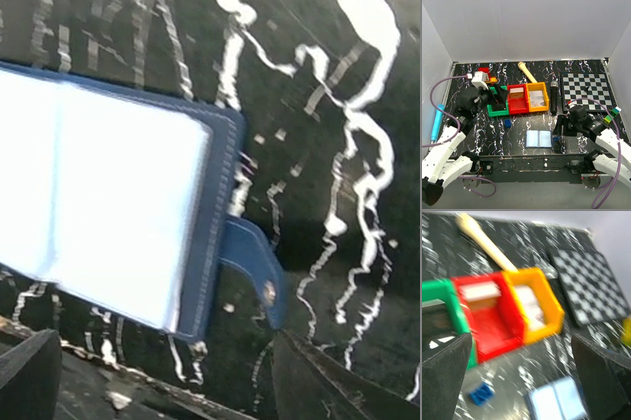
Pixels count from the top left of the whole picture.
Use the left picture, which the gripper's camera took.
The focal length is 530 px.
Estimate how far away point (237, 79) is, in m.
0.196
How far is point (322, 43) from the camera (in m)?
0.179
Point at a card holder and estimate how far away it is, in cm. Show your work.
Location: (76, 202)
Endpoints: (84, 298), (130, 90)
Span in pixels = sqrt((130 - 84)**2 + (298 - 90)**2) = 213 px
True span ~ 9.9 cm
Depth = focal length * true span / span in pixels = 530 * 9.9 / 213 = 24.6 cm
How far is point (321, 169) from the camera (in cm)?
19.4
